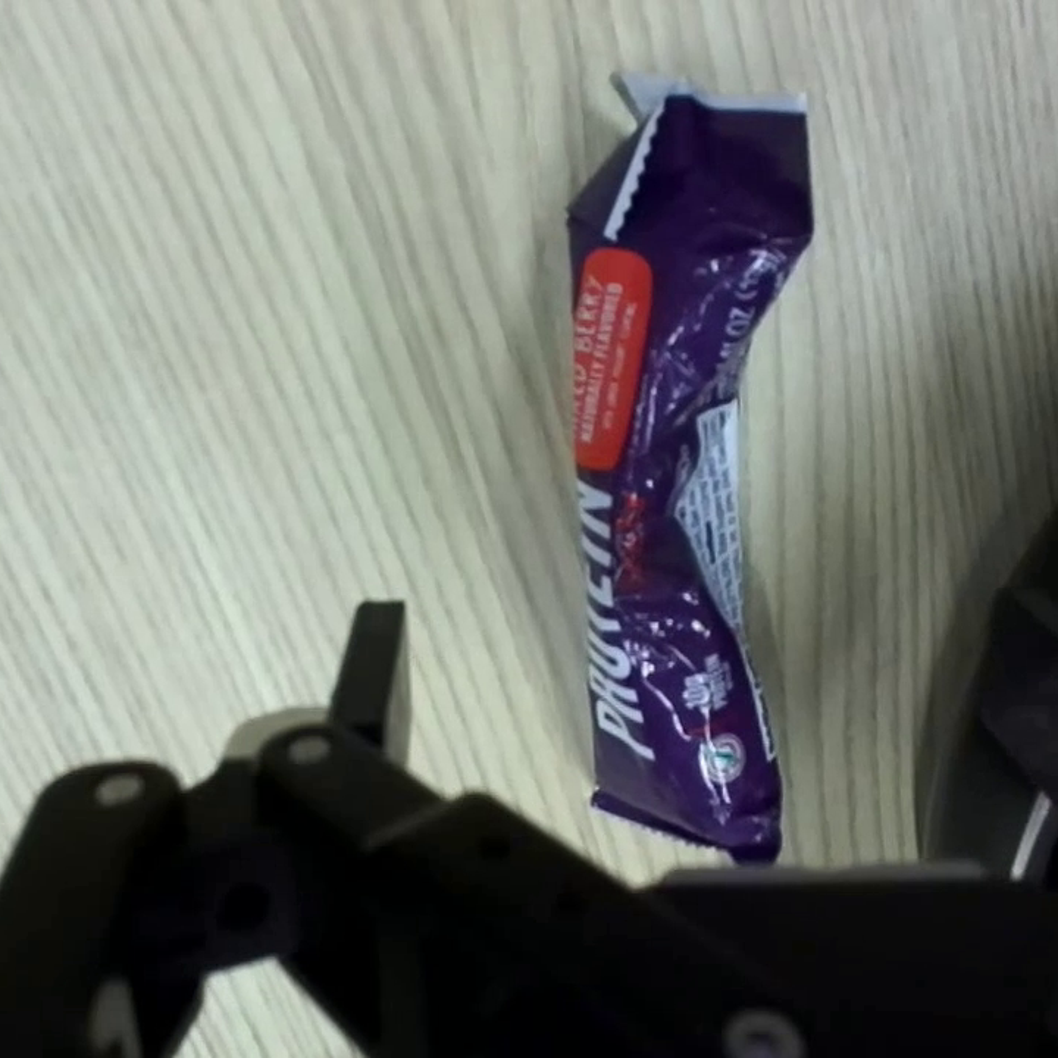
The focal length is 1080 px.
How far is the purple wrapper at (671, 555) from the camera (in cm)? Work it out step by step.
Real size ≈ 13.5 cm
Edge pixels: (657, 830), (697, 91)
Size in the image = √((697 − 657)² + (830 − 91)²) = 740 px
Depth = focal length × real size ÷ size in the image = 1080 × 13.5 ÷ 740 = 19.7 cm
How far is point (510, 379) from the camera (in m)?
0.203
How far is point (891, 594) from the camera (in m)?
0.225
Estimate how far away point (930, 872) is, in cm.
10.2
